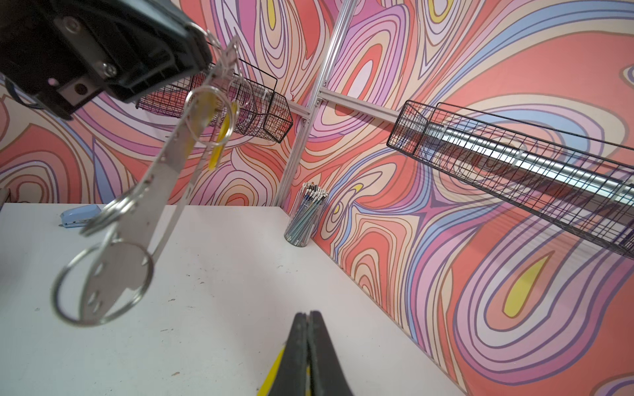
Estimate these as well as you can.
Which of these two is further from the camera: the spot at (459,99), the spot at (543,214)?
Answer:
The spot at (459,99)
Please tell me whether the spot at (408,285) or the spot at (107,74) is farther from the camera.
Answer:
The spot at (408,285)
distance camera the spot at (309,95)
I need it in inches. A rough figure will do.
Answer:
33 inches
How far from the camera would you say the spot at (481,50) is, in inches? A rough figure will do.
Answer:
21 inches
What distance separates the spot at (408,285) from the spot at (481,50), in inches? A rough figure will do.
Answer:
22 inches
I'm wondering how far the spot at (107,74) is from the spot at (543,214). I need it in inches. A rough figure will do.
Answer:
24 inches
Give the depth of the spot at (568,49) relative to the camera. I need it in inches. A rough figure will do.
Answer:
17 inches
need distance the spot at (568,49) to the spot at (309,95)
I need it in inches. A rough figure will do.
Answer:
26 inches
